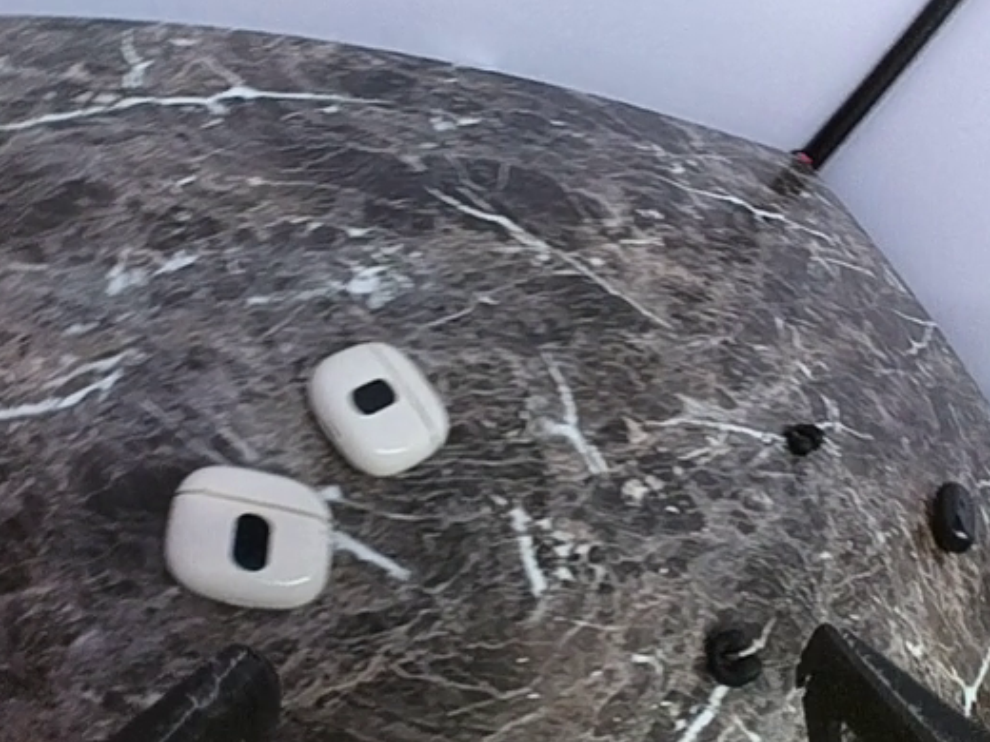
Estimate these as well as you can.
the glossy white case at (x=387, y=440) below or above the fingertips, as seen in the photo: Above.
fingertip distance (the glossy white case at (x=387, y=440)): 5.9 in.
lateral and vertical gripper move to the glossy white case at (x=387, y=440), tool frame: 2.1 in to the left; 1.6 in down.
